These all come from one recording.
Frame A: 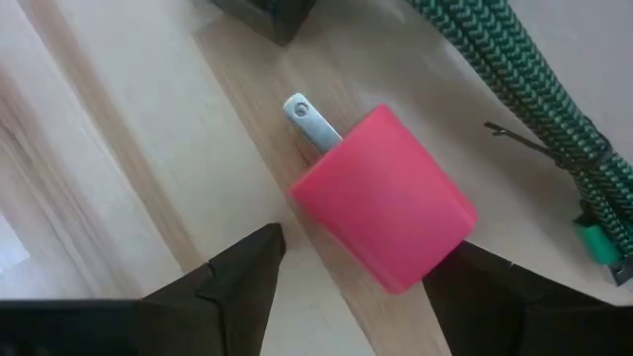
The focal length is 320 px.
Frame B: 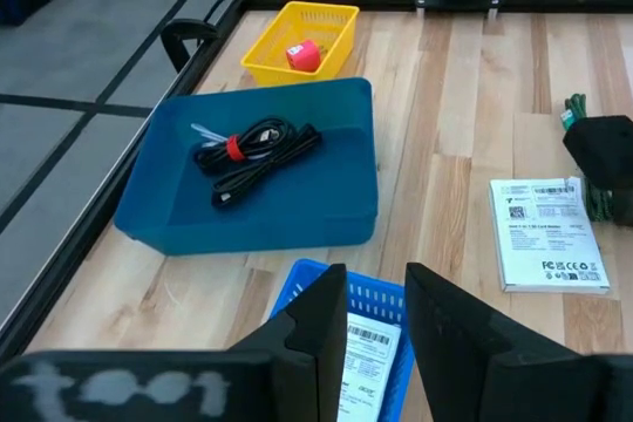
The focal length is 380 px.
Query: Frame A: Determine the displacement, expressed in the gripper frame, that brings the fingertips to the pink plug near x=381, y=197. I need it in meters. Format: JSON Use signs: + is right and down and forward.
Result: {"right_m": 0.004, "down_m": -0.026, "forward_m": -0.028}
